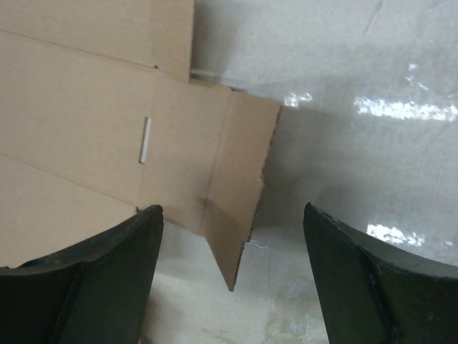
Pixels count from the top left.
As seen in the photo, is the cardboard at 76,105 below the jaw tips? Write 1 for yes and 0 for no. 0
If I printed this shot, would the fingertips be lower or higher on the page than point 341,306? higher
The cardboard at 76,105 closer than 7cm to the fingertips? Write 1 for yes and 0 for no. 0
